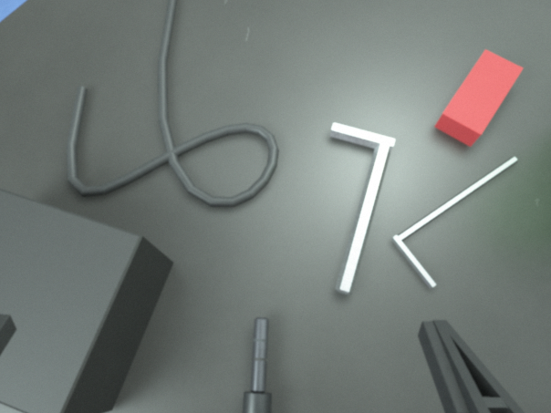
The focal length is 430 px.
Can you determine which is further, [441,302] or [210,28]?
[210,28]

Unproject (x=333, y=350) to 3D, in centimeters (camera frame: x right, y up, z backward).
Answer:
(2.5, -6.2, -18.5)

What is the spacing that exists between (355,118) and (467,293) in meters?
0.100

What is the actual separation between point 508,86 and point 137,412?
0.228 metres

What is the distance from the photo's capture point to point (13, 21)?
251mm

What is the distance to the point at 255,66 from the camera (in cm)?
23.6

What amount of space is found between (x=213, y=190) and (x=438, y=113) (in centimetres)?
12.2

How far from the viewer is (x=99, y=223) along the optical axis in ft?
0.516

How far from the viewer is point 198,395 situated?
7.11 inches

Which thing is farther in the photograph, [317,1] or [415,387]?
[317,1]

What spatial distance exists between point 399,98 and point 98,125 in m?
0.159

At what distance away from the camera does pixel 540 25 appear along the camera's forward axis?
0.786ft

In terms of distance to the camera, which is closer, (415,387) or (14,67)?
(415,387)

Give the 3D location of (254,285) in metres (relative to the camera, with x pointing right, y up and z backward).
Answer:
(-0.010, -0.036, -0.195)

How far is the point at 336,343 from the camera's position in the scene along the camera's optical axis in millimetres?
186

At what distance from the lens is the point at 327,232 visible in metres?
0.203

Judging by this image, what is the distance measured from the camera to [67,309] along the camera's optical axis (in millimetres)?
147
